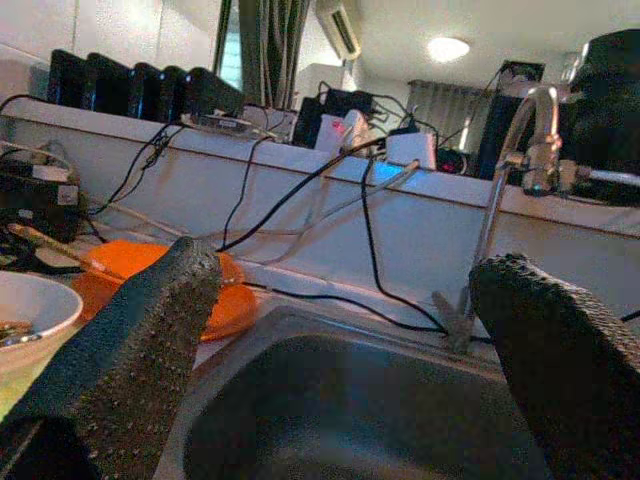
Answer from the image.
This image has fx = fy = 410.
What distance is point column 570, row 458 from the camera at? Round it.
3 inches
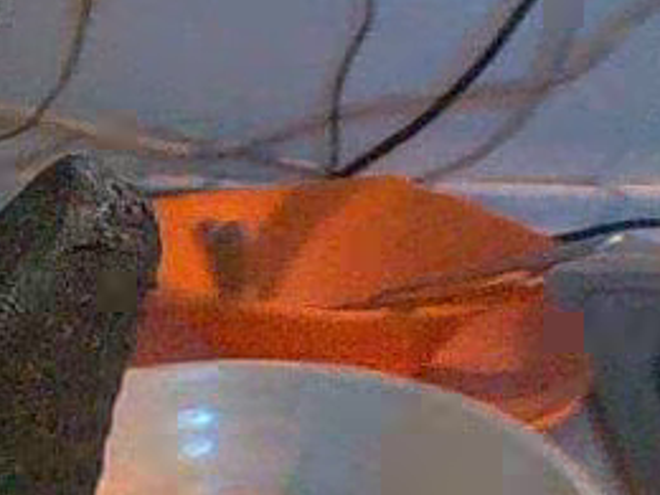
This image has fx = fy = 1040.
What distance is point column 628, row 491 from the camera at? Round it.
14 inches
